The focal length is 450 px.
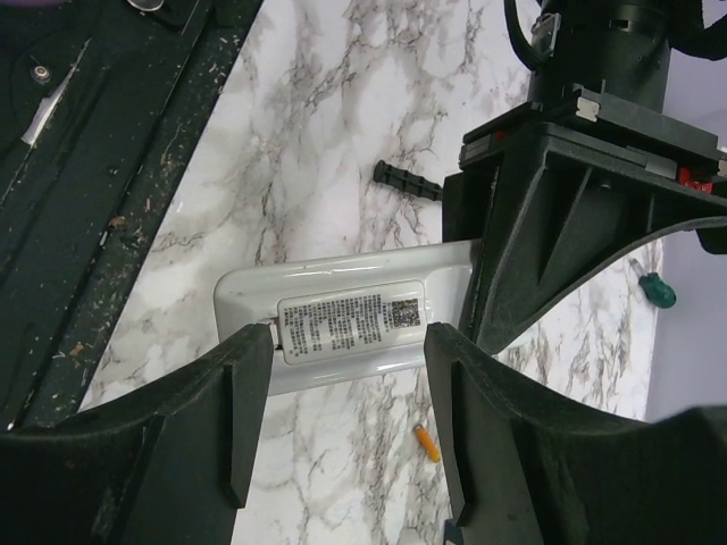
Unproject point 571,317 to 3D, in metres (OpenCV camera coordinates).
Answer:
(0.273, 0.056, 0.589)

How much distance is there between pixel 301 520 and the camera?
37.8cm

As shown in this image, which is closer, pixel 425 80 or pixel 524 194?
pixel 524 194

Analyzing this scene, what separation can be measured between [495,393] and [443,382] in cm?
3.4

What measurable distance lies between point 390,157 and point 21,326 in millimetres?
338

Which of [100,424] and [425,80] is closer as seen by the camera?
[100,424]

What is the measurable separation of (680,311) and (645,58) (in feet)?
2.143

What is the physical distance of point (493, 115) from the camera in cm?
54.1

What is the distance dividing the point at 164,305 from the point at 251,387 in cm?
24.6

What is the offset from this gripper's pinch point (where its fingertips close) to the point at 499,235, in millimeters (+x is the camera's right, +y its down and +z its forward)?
(55, -34, 16)

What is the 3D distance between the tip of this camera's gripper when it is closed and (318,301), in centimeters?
1.9

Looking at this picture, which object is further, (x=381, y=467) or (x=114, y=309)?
(x=381, y=467)

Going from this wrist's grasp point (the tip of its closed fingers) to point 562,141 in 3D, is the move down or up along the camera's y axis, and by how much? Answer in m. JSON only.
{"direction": "up", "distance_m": 0.066}

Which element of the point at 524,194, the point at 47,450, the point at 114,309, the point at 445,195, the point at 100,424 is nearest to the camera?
the point at 47,450

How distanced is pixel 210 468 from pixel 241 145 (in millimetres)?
331

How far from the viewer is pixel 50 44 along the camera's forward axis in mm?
308

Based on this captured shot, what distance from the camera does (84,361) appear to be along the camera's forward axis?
0.309 metres

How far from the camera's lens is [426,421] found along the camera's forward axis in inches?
17.85

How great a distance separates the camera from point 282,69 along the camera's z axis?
401mm

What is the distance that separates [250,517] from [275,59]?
0.391 m

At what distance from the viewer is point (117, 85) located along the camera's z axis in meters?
0.331

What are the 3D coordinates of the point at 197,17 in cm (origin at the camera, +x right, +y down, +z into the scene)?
(-14.1, -21.4, 36.7)

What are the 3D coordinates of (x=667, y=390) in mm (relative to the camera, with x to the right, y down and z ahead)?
(452, 173, 663)

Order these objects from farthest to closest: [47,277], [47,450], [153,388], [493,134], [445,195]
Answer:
[47,277]
[445,195]
[493,134]
[153,388]
[47,450]

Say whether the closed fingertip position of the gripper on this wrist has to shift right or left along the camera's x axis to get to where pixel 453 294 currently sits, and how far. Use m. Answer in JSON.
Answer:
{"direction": "right", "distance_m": 0.041}

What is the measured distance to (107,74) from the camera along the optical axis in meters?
0.327

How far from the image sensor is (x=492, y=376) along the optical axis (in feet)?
0.309
